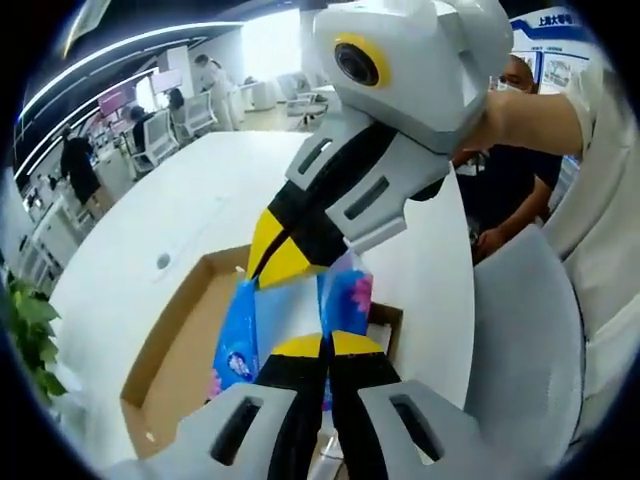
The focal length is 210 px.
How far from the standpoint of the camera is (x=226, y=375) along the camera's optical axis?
9.6 cm

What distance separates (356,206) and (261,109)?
16.401 feet

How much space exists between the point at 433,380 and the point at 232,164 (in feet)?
2.468

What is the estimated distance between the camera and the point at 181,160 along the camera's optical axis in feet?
2.298

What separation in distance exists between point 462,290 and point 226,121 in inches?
140.05

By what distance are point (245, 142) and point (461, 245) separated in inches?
32.33

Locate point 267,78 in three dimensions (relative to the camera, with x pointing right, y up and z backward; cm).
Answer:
(-136.8, 361.0, -363.0)

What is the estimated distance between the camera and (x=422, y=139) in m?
0.081

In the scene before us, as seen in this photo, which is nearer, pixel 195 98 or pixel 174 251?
pixel 174 251

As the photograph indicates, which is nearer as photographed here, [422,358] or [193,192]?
[422,358]

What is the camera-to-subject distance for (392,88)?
0.064 m

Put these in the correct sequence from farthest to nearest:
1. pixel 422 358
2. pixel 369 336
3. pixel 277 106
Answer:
pixel 277 106 > pixel 422 358 > pixel 369 336

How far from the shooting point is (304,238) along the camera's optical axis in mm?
108

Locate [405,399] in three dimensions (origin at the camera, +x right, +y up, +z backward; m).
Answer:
(0.024, -0.051, -0.049)

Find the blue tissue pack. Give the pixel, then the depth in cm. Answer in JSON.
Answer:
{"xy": [240, 335], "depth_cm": 11.4}

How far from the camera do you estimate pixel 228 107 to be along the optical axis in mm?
2642

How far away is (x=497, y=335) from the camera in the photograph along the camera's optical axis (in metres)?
0.237

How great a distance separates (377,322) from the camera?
22.1 cm
